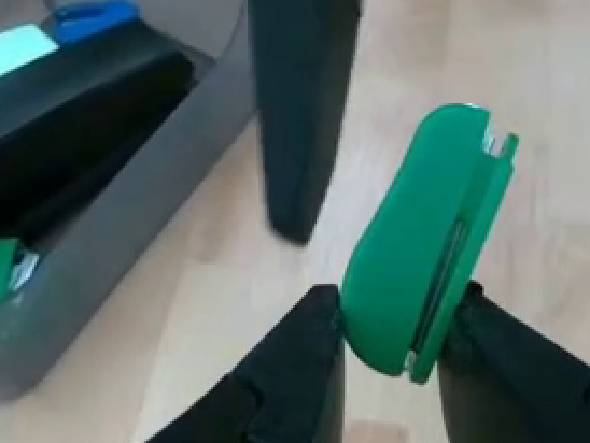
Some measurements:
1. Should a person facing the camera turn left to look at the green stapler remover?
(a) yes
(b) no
a
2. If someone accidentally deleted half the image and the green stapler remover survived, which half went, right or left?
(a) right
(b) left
b
